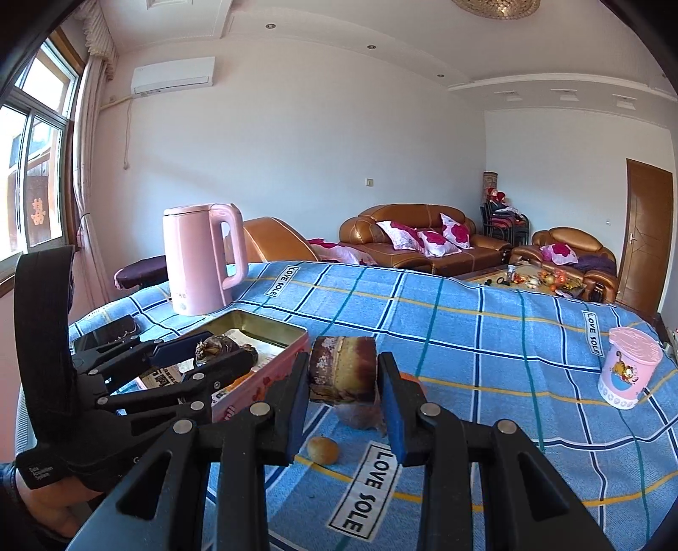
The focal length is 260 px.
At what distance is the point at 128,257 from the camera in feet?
5.70

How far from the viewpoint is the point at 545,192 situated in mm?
2847

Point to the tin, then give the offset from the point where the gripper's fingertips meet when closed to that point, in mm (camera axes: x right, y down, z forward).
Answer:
[271, 365], offset (-75, 41, 130)

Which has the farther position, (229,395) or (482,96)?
(482,96)

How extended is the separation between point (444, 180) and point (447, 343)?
3.59 meters

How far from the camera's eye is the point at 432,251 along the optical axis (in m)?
2.41

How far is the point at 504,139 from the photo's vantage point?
317.8 cm

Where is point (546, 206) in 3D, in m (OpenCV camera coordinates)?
(3.089, -1.298, 2.888)

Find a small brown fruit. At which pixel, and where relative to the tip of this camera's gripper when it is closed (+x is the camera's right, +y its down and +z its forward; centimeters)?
(323, 450), offset (-1.7, 9.4, 5.6)

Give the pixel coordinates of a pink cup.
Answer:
[627, 373]

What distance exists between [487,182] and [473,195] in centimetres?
48.0

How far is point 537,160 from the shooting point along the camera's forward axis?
9.145ft

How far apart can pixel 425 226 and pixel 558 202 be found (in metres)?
2.33

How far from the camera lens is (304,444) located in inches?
8.26

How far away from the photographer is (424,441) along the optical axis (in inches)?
2.59

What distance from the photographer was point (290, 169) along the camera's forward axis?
2.28m

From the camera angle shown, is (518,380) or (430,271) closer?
(518,380)

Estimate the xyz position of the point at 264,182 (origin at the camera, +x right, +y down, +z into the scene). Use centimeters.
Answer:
(-72.5, -101.7, 220.6)

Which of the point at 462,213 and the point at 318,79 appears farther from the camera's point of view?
the point at 462,213

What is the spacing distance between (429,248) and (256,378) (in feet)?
7.92
